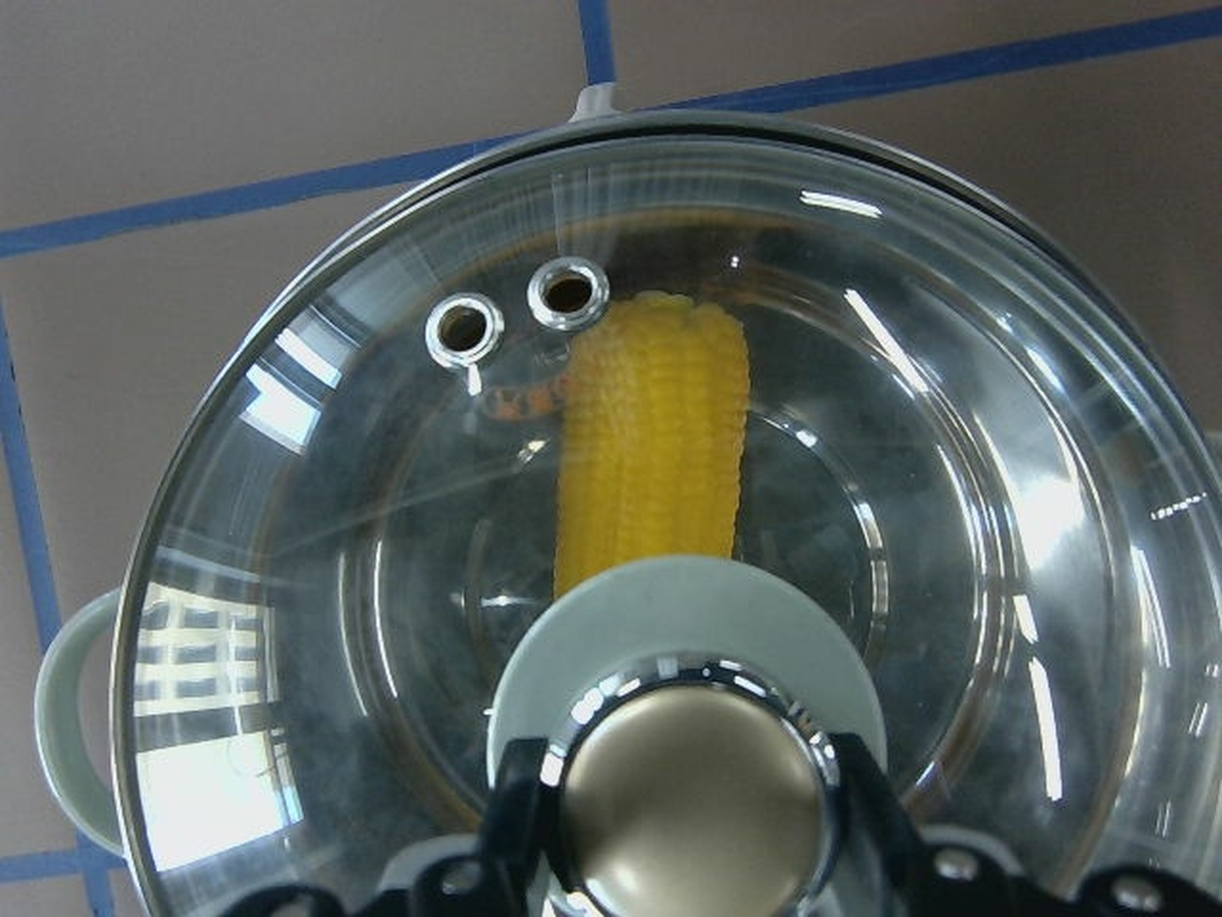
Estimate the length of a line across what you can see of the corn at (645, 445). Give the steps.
Real span ≈ 4.9 cm
Endpoints: (561, 442), (744, 450)
Span in the image = √((744 - 561)² + (450 - 442)²) = 183 px
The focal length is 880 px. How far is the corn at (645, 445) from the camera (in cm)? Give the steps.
Distance = focal length × real span / span in the image = 880 × 4.9 / 183 = 23.6 cm
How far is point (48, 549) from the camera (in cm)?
33.4
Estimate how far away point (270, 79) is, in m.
0.320
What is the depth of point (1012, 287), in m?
0.184
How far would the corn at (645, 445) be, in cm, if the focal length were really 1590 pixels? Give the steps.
Distance = focal length × real span / span in the image = 1590 × 4.9 / 183 = 42.6 cm
